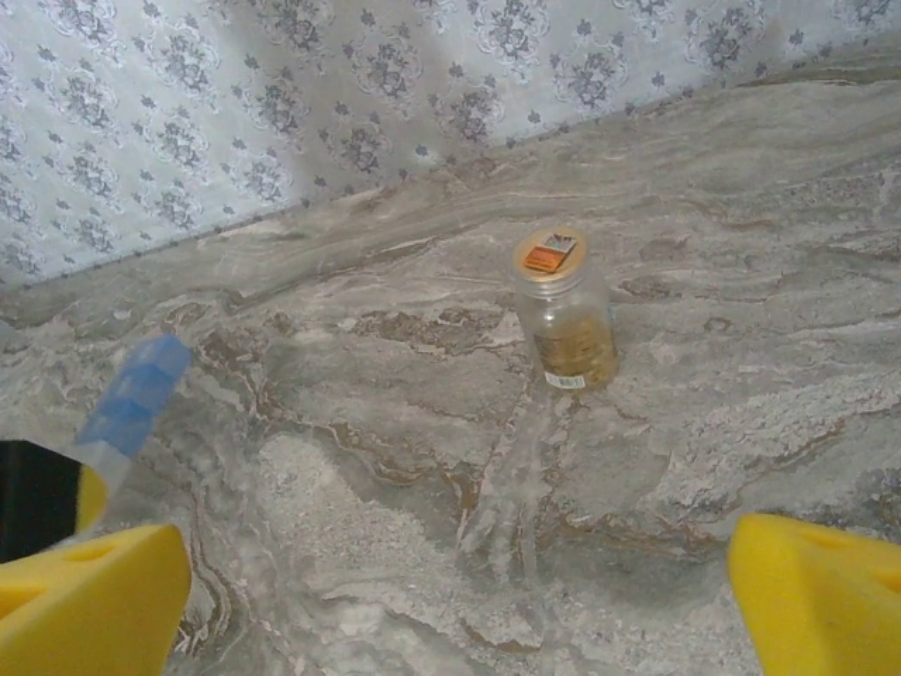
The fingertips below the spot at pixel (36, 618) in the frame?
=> no
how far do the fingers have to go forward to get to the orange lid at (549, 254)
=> 7.7 inches
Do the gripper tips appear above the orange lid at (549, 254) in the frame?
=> no
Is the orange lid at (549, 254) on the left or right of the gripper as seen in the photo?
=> right
